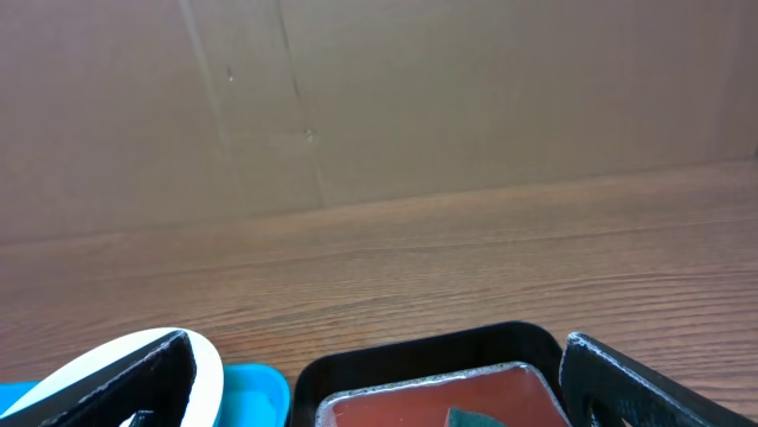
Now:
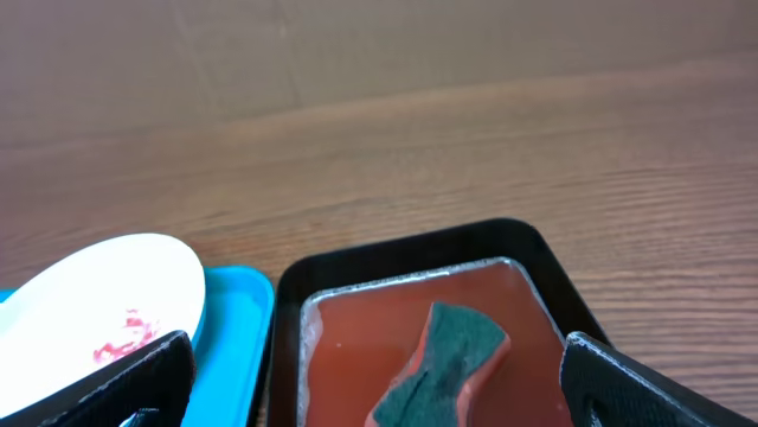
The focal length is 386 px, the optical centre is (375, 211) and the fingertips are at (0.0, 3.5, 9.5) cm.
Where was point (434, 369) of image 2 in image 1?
out of view
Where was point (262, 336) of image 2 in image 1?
out of view
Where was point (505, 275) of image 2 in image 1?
[522, 381]
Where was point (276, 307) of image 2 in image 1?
[292, 409]
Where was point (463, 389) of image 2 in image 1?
out of view
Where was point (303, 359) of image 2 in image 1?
out of view
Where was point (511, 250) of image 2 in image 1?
[527, 355]
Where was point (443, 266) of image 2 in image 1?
[459, 370]
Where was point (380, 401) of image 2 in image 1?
out of view
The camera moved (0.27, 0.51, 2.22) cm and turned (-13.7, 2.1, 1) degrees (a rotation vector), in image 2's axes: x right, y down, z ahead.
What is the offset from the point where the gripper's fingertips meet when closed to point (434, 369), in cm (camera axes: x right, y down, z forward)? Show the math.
Match in image 1: out of view, so can't triangulate
Estimated depth ≈ 22.4 cm
Right of the camera = (x − centre x) × depth / focal length = (434 − 375) × 22.4 / 386 = 3.4 cm
Down from the camera = (y − centre y) × depth / focal length = (369 − 211) × 22.4 / 386 = 9.2 cm
From the fingertips = (right, down, depth) − fingertips = (3.4, 9.2, 22.4) − (0.0, 3.5, 9.5) = (3.4, 5.7, 12.9) cm
Is that point where the fingertips would close? no
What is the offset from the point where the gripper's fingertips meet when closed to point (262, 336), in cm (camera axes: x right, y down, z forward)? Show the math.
Match in image 1: out of view, so can't triangulate
Estimated depth ≈ 28.0 cm
Right of the camera = (x − centre x) × depth / focal length = (262 − 375) × 28.0 / 386 = -8.2 cm
Down from the camera = (y − centre y) × depth / focal length = (336 − 211) × 28.0 / 386 = 9.1 cm
From the fingertips = (right, down, depth) − fingertips = (-8.2, 9.1, 28.0) − (0.0, 3.5, 9.5) = (-8.2, 5.6, 18.5) cm
Is that point where the fingertips would close? no
